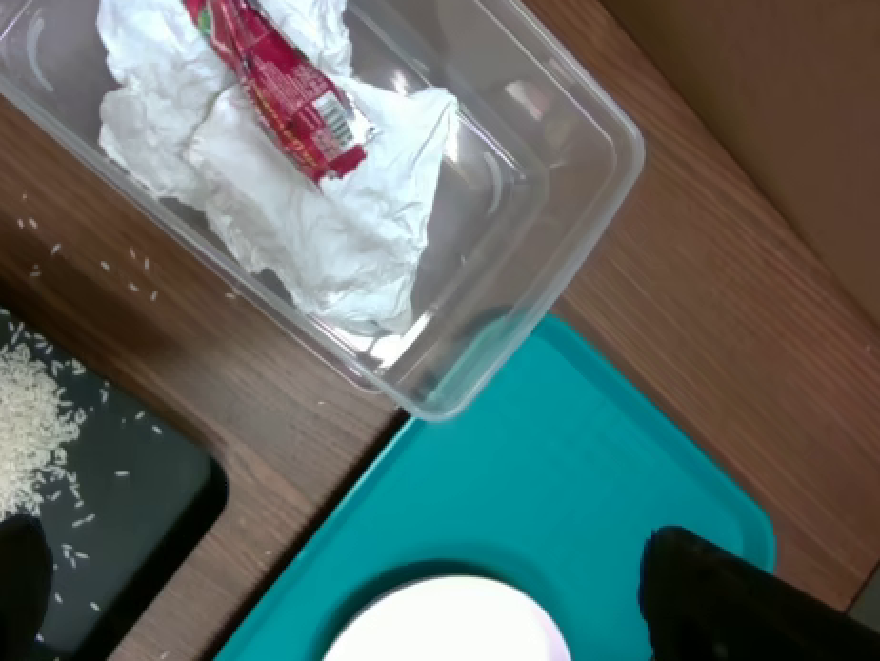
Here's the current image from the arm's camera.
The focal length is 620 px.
<question>Relative to where the hand is now, is the red wrapper near (315, 122) left or right?</question>
<answer>Left, I think.</answer>
<question>Tell me the gap between the fingertips and the black tray near (159, 507). A rough figure will do.</question>
<answer>About 31 centimeters.</answer>
<question>How far ahead of the fingertips is the red wrapper near (315, 122), measured along the gripper's pointing direction? A rough figure will do.</question>
<answer>29 centimeters.</answer>
